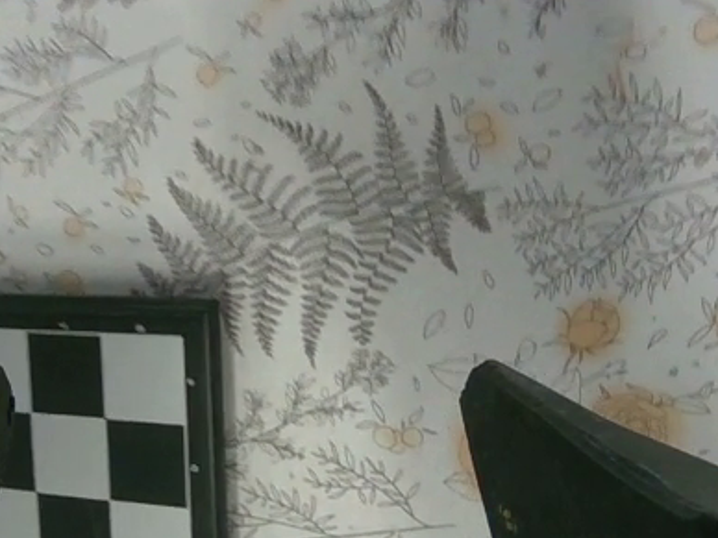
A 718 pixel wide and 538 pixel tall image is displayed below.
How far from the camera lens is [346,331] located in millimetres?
319

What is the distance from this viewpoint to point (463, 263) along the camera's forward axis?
0.309 meters

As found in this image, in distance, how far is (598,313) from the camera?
0.303m

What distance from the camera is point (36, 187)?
335 millimetres

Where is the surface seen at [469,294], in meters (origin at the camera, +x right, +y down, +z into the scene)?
(0.040, 0.010, 0.310)

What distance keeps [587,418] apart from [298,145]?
21.7 cm

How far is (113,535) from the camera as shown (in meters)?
0.326

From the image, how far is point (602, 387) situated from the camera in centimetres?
30.6

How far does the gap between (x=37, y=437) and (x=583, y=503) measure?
282mm

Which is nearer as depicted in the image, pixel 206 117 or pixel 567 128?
pixel 567 128

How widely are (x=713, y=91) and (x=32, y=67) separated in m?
0.262

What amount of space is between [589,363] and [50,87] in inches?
9.55

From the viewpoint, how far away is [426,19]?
0.300 meters

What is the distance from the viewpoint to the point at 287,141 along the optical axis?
12.37 inches

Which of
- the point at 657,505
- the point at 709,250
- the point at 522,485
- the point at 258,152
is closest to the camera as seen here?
the point at 657,505

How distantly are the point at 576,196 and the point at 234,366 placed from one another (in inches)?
5.81

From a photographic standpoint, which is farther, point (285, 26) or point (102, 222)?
point (102, 222)

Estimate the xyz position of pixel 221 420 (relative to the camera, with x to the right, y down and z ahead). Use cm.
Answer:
(-5.5, 6.0, 31.2)

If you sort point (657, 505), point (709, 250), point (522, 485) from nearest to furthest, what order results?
point (657, 505), point (522, 485), point (709, 250)

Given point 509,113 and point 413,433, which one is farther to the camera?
point 413,433

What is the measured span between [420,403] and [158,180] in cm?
13.9

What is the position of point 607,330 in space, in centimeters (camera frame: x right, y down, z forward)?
(8.8, 2.2, 30.3)

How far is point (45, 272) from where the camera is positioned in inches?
13.36
